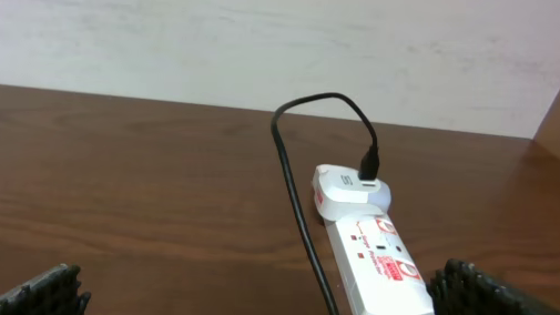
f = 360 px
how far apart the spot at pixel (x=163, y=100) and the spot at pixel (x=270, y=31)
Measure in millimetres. about 207 millimetres
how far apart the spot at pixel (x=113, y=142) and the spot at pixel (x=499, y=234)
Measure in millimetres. about 466 millimetres
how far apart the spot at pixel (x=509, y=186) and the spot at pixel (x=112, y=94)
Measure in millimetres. about 606 millimetres
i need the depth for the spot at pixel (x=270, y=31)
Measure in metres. about 0.559 metres
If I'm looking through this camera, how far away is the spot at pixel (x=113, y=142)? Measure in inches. about 17.7 inches
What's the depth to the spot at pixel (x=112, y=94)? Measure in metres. about 0.579 metres
